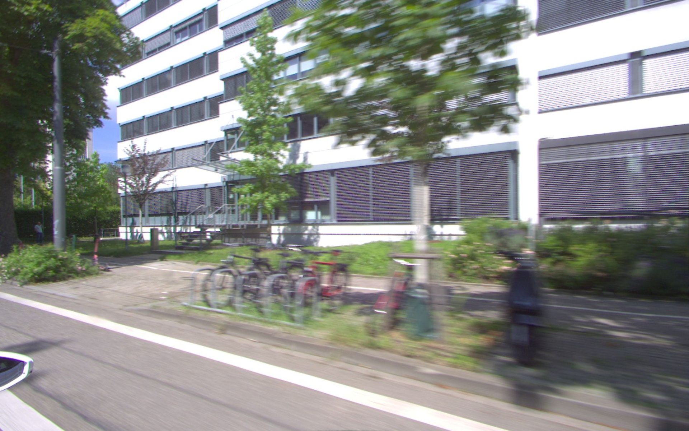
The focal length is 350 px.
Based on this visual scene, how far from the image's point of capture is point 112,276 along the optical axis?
10.5m

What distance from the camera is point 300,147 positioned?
61.3 ft

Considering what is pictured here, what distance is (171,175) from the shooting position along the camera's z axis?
2589cm

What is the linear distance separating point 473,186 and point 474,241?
6.10 meters

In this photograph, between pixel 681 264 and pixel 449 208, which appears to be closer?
pixel 681 264

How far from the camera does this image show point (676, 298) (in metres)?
6.22

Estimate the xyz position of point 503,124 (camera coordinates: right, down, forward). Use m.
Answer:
(2.20, -1.30, 4.88)

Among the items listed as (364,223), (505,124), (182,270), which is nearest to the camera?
(505,124)

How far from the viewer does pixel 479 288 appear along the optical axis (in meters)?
7.67

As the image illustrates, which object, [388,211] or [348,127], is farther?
[388,211]

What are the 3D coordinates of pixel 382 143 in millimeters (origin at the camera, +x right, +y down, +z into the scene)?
(526, -1069, 5013)

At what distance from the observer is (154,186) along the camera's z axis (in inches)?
979

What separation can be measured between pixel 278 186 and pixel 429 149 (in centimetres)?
1287

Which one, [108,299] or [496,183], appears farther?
[496,183]

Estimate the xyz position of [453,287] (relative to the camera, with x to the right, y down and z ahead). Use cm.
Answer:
(237, 138, 771)

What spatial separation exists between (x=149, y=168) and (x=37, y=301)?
19.7 metres

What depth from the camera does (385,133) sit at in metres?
4.72

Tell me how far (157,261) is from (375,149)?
11.6m

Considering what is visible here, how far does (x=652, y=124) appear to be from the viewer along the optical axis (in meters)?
12.5

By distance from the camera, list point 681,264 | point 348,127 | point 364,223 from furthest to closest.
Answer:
point 364,223 > point 681,264 > point 348,127

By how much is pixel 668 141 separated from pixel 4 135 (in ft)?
72.4

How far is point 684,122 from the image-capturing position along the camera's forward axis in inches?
476

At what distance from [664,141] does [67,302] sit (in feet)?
59.0
